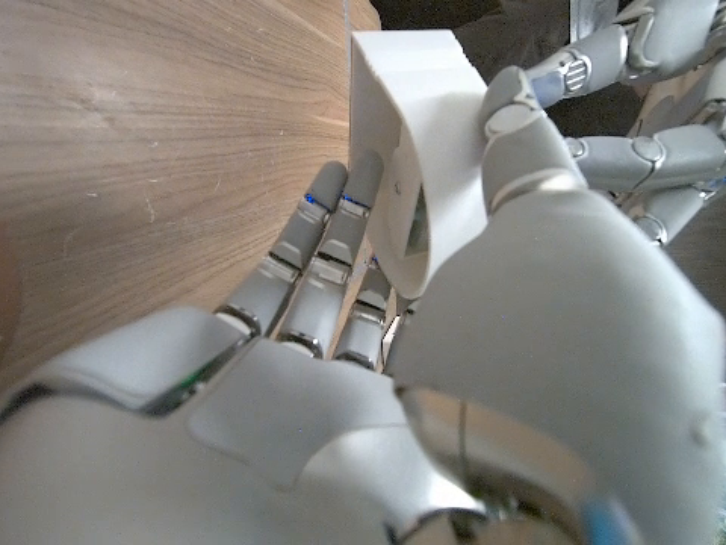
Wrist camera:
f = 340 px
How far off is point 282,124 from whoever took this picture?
40.6cm
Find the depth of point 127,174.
23.8cm
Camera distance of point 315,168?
48.5cm
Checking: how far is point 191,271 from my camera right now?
28.8cm
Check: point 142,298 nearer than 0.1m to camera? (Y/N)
N
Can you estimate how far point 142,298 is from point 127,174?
7.9cm
